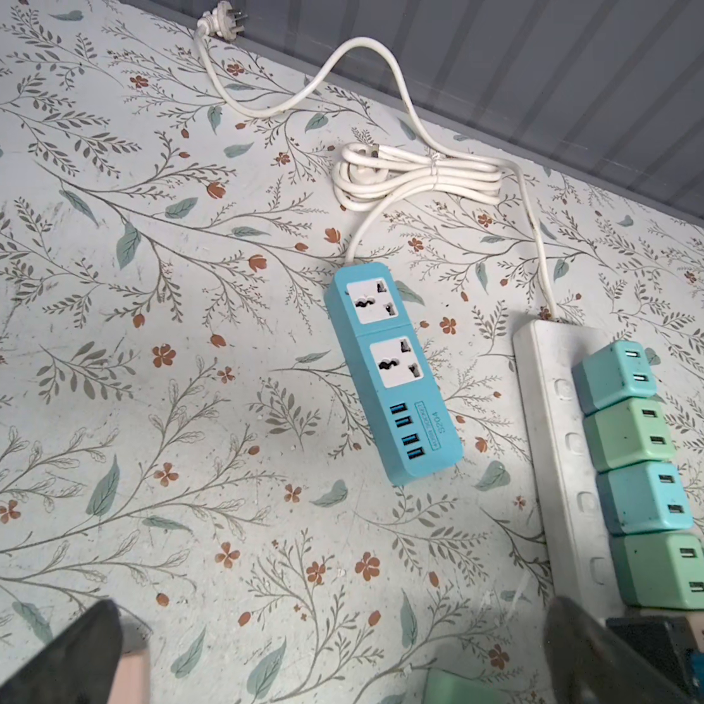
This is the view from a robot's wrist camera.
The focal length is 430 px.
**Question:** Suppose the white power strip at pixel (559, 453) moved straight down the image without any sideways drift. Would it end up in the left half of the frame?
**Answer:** no

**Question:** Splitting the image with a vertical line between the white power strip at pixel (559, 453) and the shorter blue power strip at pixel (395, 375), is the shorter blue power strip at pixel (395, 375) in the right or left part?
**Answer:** left

